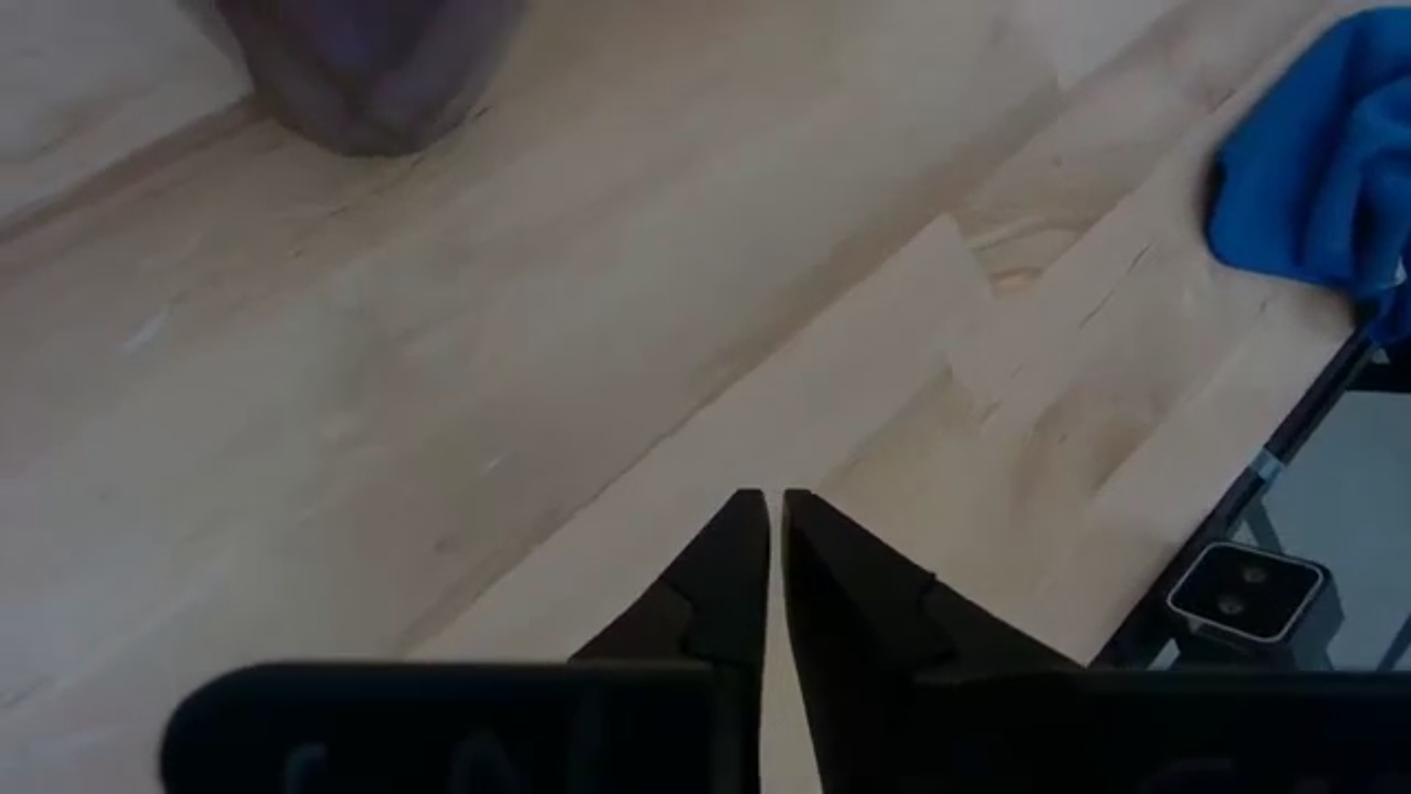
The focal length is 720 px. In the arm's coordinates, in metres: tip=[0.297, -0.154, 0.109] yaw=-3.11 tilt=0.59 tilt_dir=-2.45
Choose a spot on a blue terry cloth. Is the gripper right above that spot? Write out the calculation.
Blue terry cloth: at (1310, 221)
Where the gripper would land: (562, 468)
Offset right in the picture ≈ 0.352 m
Offset up in the picture ≈ 0.105 m
Picture right, in the arm's axes = (cos(yaw), sin(yaw)) = (cos(-3.11), sin(-3.11)) = (-1.000, -0.032)
Picture up, in the arm's axes = (-sin(yaw), cos(yaw)) = (0.032, -1.000)
Move = offset right * picture right + offset up * picture up = 0.352 * (-1.000, -0.032) + 0.105 * (0.032, -1.000) = (-0.349, -0.116) m
Goal = tip + move = (0.297, -0.154) + (-0.349, -0.116) = (-0.052, -0.270) m
Length of the move = sqrt((-0.349)^2 + (-0.116)^2) = 0.368 m
Lined up (within 0.02 m)? 0.368 >= 0.02, so no
